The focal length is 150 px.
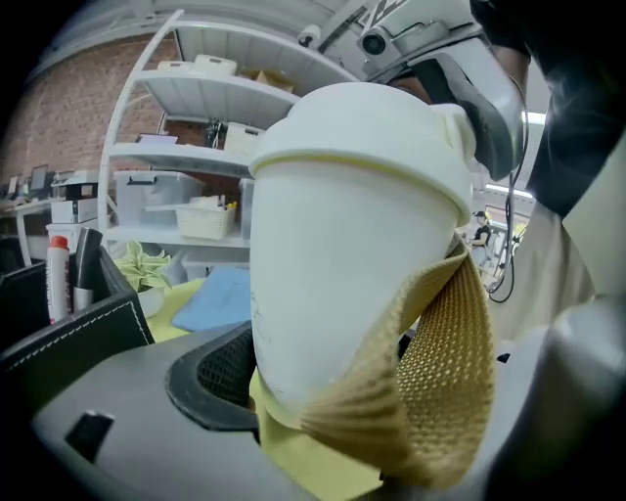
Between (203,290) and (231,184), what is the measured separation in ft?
4.11

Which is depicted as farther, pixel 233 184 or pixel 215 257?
pixel 233 184

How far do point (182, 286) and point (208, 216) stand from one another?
0.49 m

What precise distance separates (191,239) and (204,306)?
62.4cm

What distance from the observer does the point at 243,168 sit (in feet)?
2.32

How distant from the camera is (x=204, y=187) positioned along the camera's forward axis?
99.9 centimetres

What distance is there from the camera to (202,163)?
626 millimetres

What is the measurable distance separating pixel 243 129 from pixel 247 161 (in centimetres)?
17.0

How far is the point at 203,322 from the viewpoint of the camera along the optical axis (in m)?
0.15

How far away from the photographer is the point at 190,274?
0.62m

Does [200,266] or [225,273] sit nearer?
[225,273]

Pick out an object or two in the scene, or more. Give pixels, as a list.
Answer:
- white bottle [342,264]

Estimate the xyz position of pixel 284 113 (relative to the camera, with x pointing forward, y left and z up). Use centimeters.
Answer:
(73.7, 21.7, 87.7)

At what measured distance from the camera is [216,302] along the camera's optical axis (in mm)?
185

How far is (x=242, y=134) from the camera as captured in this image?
0.57 meters

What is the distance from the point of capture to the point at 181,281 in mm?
660

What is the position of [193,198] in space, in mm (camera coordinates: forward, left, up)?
(657, 693, 287)

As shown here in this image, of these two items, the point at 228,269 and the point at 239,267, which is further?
the point at 239,267
